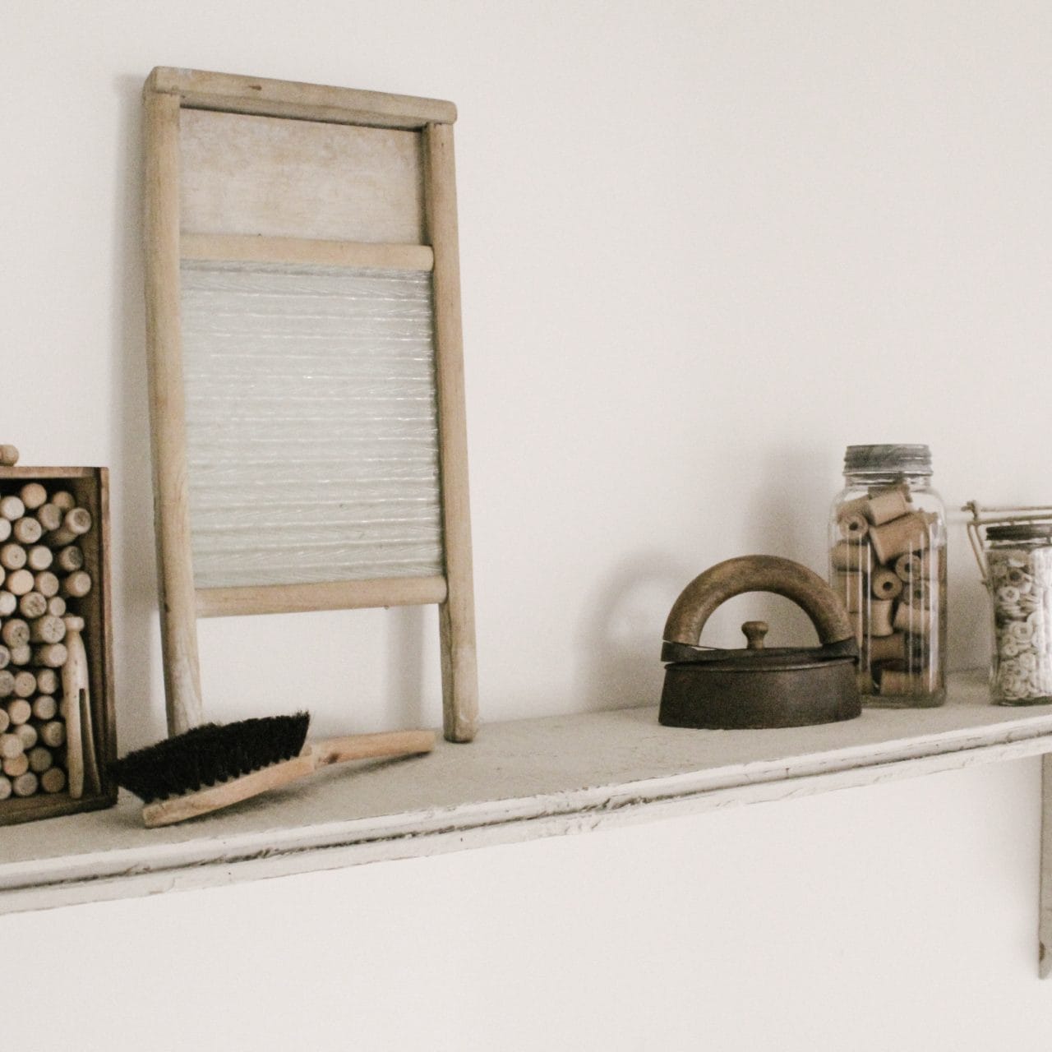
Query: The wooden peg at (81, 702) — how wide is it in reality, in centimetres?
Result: roughly 1.4 centimetres
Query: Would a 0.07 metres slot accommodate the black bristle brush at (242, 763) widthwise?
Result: yes
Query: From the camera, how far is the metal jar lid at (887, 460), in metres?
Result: roughly 1.411 metres
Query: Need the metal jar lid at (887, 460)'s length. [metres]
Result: roughly 0.073 metres
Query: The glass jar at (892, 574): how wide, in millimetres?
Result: roughly 96 millimetres
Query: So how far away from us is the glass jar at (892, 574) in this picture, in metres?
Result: roughly 1.403 metres
